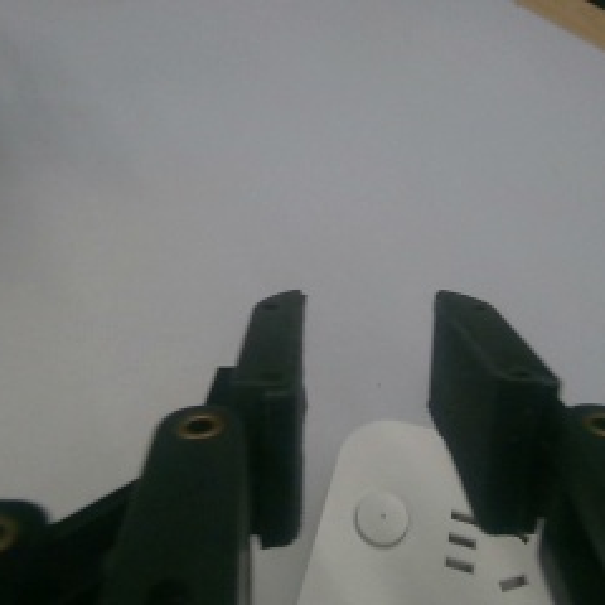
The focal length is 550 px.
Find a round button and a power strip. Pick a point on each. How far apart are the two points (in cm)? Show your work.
Round button: at (381, 518), depth ≈ 15.1 cm
Power strip: at (404, 553), depth ≈ 14.6 cm
Gap across the image ≈ 0.9 cm
Depth gap = 15.1 - 14.6 = 0.5 cm
Straight-line distance = sqrt(gap across the image^2 + depth gap^2) = sqrt(0.9^2 + 0.5^2) = 1.0 cm
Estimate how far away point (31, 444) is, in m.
0.195
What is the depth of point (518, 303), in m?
0.247
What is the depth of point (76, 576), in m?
0.062
